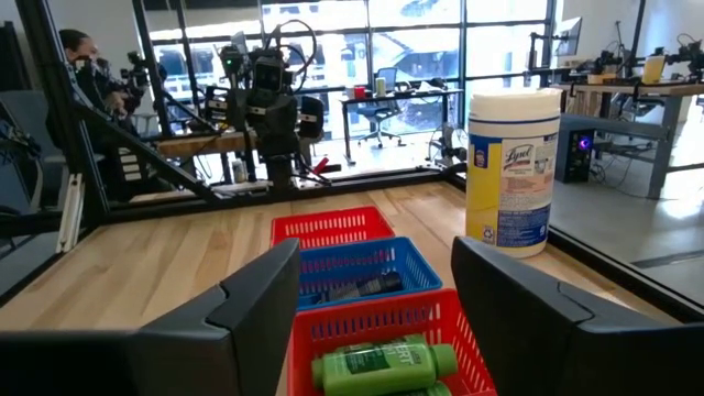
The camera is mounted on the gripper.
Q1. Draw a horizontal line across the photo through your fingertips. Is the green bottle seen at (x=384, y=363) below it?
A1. Yes.

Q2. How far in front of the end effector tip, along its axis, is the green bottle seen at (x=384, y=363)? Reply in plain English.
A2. The approach-axis offset between the TCP and the green bottle seen at (x=384, y=363) is 10.1 cm.

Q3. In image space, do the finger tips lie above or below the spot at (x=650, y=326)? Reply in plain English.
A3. In the picture, the finger tips are above the spot at (x=650, y=326).

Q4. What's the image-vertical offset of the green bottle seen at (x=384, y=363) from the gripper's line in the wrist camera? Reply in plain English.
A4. Aligning the fingers with the green bottle seen at (x=384, y=363), as seen in the wrist camera, takes a vertical move of 14.4 cm down.

